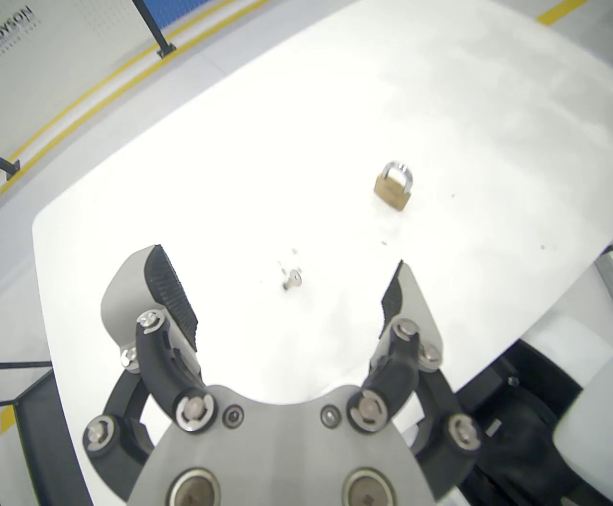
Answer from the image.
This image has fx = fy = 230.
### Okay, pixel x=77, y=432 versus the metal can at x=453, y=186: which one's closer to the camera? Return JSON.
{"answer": null}

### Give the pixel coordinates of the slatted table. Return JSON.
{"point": null}

### Check whether the distance from the camera to the table at x=479, y=95 is below 30 in. Return JSON.
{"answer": true}

### How long would a straight line from pixel x=510, y=134 to pixel x=216, y=209 be, in inches? Return JSON.
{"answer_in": 16.9}

